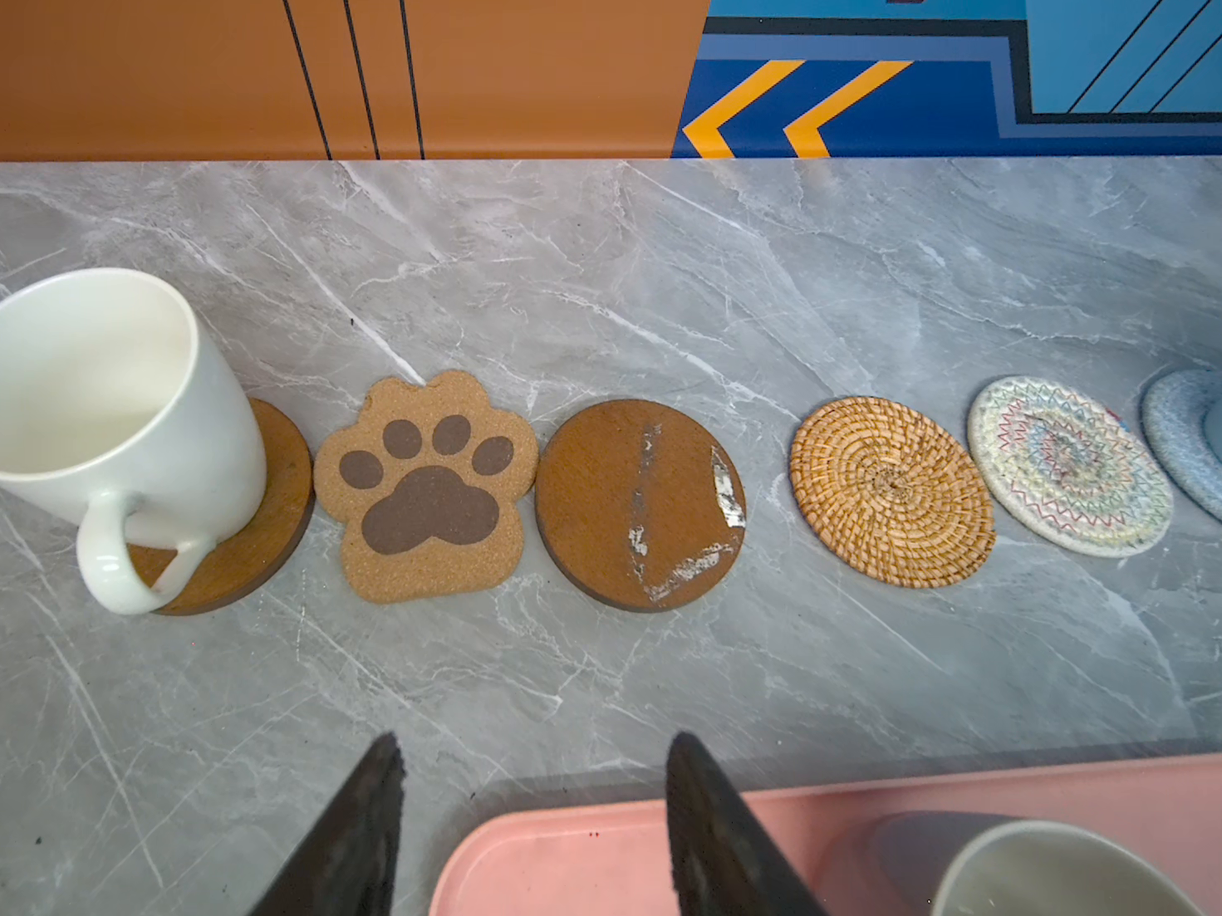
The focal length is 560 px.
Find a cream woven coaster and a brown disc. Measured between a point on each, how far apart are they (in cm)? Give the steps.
Cream woven coaster: at (890, 491), depth ≈ 30.5 cm
Brown disc: at (635, 487), depth ≈ 29.1 cm
Offset in the image plane ≈ 14.2 cm
Depth offset = 30.5 − 29.1 = 1.4 cm
Distance = √(offset in the image plane² + depth offset²) = √(14.2² + 1.4²) = 14.3 cm
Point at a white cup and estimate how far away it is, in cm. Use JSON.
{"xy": [934, 882], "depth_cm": 15.5}
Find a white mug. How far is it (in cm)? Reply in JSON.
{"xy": [87, 404], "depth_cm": 23.5}
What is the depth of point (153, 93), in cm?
39.6
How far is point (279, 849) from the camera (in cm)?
22.5
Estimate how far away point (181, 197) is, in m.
0.390
